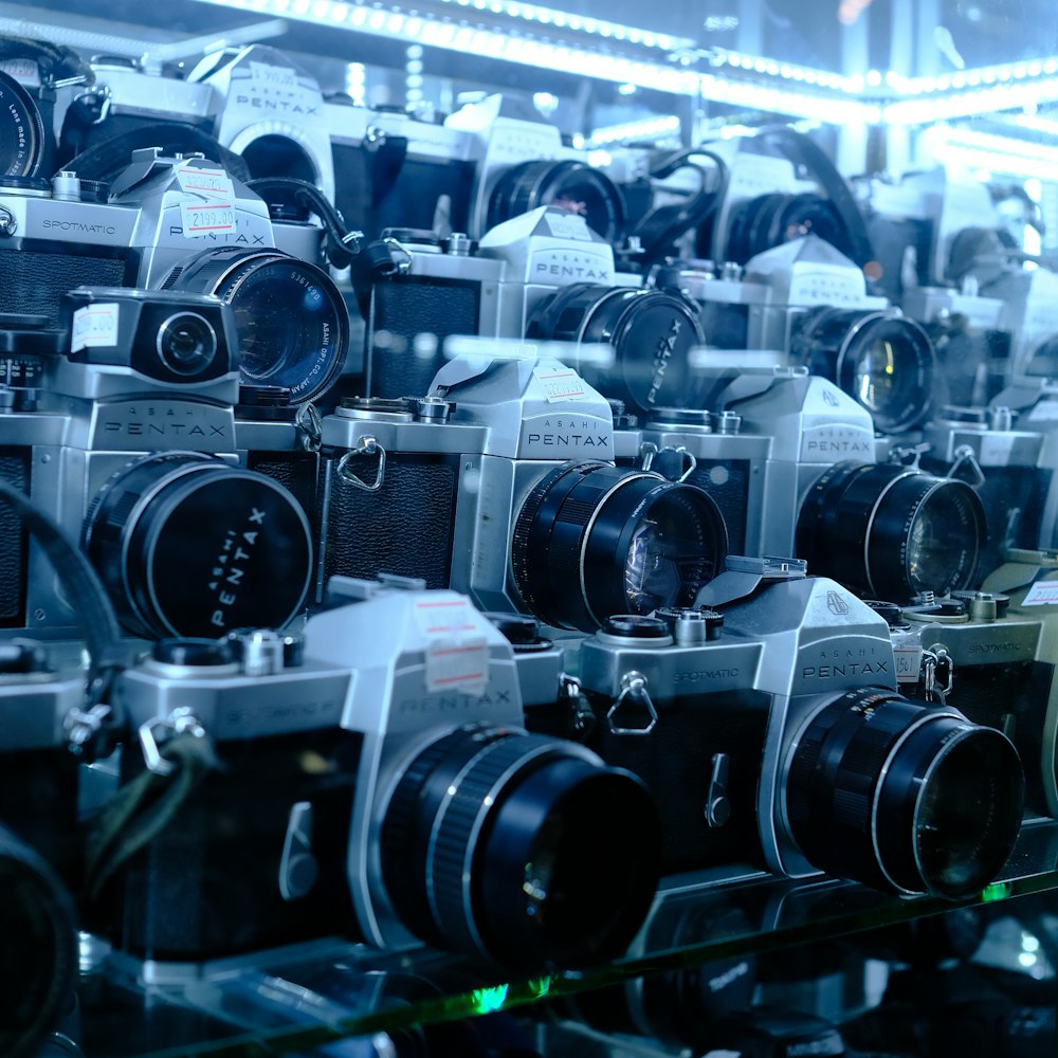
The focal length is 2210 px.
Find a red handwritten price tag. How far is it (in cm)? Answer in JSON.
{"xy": [205, 201], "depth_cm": 72.2}
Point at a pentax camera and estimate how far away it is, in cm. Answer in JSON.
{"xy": [375, 795], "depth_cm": 56.0}
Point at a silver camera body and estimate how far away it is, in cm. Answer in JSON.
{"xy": [759, 448], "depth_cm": 82.8}
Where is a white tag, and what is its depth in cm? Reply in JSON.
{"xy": [453, 646], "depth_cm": 57.3}
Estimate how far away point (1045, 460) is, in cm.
89.9
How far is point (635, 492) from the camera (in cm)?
70.4
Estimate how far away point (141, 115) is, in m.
0.801
